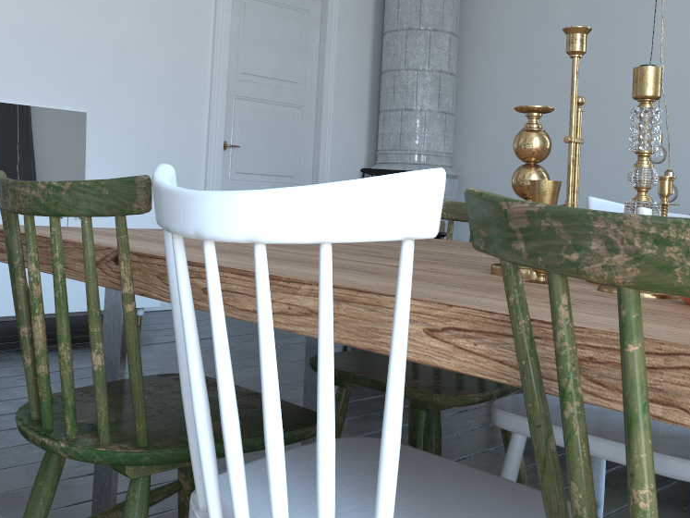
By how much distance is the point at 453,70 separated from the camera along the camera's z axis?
6.33 meters

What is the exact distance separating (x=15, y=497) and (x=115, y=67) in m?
3.40

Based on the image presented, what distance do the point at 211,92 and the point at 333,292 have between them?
483 cm

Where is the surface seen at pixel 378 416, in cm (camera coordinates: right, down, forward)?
(12, 58, 310)

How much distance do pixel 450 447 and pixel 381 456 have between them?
209 cm

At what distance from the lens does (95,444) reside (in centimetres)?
118

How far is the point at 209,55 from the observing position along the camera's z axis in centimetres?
545

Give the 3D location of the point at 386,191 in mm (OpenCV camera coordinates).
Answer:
(37, -59, 717)

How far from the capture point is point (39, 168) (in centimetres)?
467

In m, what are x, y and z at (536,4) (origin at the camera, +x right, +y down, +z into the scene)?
(1.46, -1.94, 6.08)

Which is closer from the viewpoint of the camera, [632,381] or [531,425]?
[632,381]

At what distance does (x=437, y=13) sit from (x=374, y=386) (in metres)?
5.00

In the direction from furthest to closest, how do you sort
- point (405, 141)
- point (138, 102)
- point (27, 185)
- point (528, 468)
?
point (405, 141) > point (138, 102) > point (528, 468) > point (27, 185)

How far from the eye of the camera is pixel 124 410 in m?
1.37

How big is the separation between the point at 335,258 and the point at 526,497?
1.48 ft

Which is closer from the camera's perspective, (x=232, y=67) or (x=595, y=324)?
(x=595, y=324)

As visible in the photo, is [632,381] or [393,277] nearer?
[632,381]

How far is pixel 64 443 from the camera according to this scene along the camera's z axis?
3.88 feet

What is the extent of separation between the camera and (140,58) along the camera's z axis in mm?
5091

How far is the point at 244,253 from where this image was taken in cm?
128

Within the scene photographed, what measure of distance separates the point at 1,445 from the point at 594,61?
15.5ft

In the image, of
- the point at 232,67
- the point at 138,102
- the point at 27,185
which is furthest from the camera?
the point at 232,67

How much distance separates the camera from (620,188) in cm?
566
